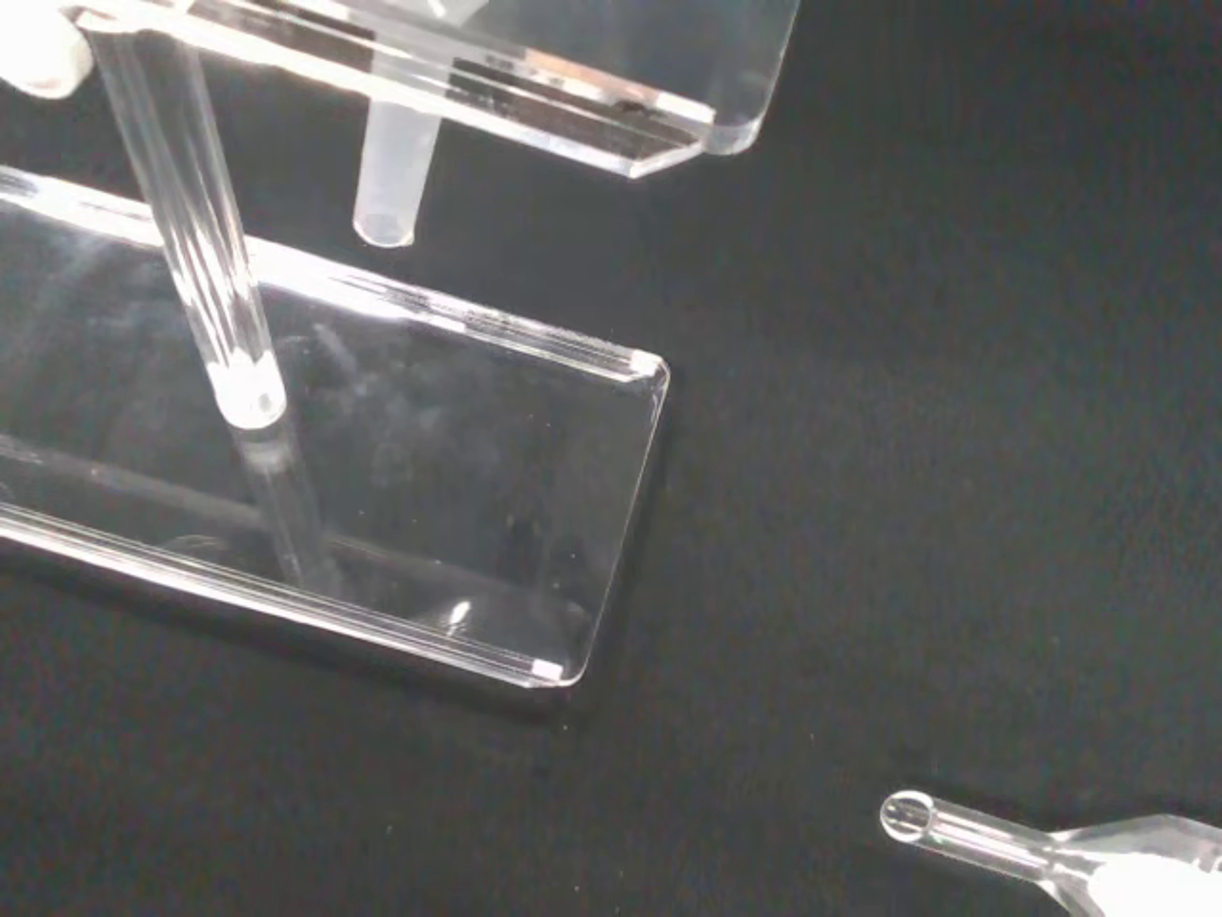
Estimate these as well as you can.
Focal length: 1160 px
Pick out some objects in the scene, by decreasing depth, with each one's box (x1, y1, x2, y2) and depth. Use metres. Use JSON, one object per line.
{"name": "clear acrylic rack", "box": [0, 0, 796, 688], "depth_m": 0.295}
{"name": "clear glass flask", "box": [880, 791, 1222, 917], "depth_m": 0.253}

